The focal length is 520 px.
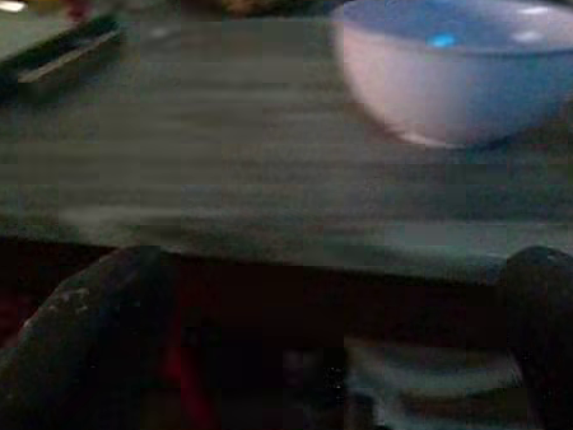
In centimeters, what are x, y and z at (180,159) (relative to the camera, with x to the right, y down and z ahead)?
(-5.6, -2.9, 27.7)

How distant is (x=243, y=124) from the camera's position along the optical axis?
31.5cm

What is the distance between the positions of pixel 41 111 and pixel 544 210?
0.301 m

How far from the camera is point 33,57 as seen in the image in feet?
1.270

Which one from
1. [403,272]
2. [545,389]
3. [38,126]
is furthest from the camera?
[38,126]

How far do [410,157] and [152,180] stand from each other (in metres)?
0.133

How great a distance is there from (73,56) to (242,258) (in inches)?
10.40

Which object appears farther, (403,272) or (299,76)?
(299,76)

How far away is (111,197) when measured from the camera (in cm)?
24.4

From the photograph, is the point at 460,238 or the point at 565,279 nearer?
the point at 565,279

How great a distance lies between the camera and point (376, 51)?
252 mm

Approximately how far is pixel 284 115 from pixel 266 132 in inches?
1.10

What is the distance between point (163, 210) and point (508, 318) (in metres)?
0.172

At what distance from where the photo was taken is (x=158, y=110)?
33.7 cm

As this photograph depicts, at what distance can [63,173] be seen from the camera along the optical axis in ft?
0.873

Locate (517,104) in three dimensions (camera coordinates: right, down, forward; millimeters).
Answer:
(110, -53, 245)

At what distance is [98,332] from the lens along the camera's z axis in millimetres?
68

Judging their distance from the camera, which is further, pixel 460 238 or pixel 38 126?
pixel 38 126

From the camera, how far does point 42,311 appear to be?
0.237ft

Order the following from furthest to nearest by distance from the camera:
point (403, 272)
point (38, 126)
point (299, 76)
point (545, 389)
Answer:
point (299, 76) > point (38, 126) > point (403, 272) > point (545, 389)

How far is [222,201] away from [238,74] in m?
0.185

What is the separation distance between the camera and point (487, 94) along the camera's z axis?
0.241 meters

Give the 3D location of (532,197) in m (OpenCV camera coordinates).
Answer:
(0.115, -0.008, 0.237)
